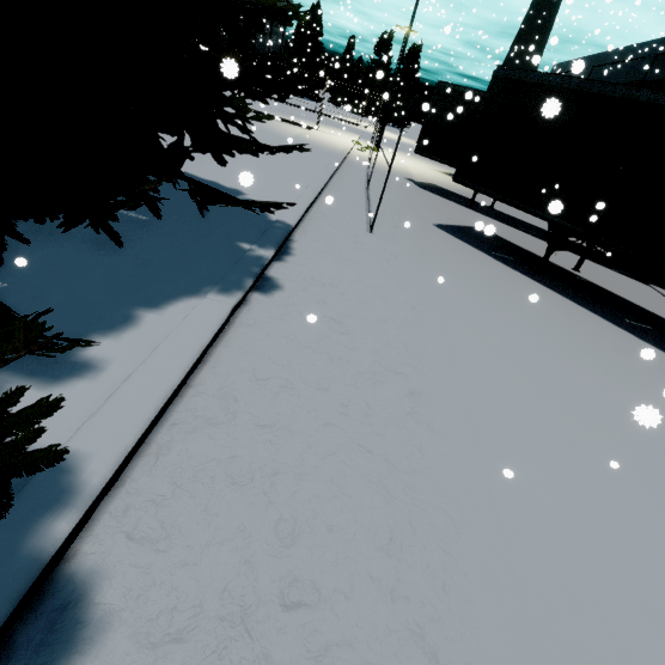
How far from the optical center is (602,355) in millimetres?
6505

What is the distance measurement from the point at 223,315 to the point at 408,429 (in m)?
2.26

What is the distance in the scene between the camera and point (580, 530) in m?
3.24

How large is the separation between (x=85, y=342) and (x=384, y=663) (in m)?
3.04

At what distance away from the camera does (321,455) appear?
313 centimetres

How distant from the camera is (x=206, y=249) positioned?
18.0ft

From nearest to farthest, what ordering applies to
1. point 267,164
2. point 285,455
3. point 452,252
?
point 285,455 → point 452,252 → point 267,164

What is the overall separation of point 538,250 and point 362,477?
12095 mm

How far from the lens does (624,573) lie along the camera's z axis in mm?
2999

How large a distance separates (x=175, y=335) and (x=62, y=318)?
3.19 ft

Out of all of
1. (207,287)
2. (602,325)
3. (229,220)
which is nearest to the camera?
(207,287)

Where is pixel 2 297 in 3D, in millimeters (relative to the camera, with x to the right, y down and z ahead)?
(-2987, -324, 3570)

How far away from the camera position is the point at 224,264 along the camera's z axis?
522 cm

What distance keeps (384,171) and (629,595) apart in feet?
58.1

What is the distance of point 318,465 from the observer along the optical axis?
3.03 meters

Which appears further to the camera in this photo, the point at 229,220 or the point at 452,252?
the point at 452,252

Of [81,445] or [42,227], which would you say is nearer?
[81,445]

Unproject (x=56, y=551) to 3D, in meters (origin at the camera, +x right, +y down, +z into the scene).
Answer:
(-1.44, 1.14, 2.05)

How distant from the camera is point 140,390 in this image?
117 inches

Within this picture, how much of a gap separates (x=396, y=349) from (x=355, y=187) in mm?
9622

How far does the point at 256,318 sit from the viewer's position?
4.58 m

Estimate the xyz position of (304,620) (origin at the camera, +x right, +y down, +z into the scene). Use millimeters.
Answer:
(-154, 1595, 2143)

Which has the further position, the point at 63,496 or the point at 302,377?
the point at 302,377
